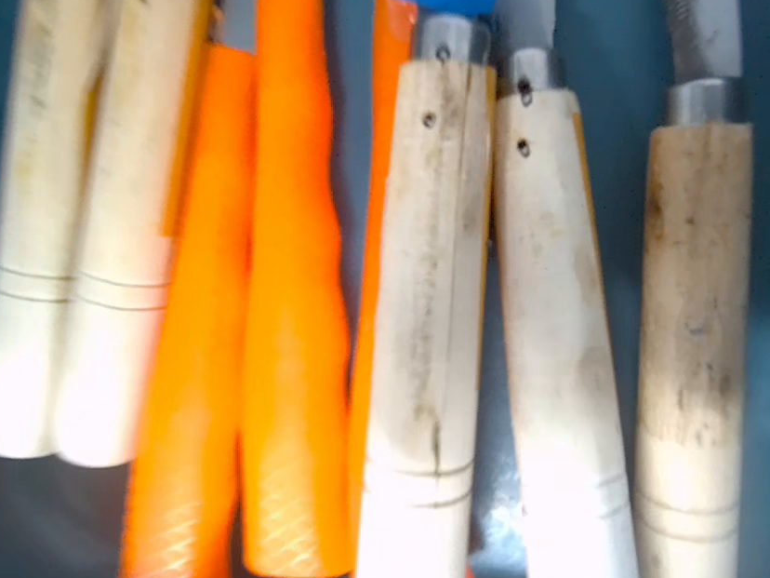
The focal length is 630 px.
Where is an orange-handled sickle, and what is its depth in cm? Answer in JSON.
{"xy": [297, 329], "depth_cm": 16.0}
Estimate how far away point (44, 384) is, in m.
0.173
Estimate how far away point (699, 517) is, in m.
0.140
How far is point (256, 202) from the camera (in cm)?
16.1
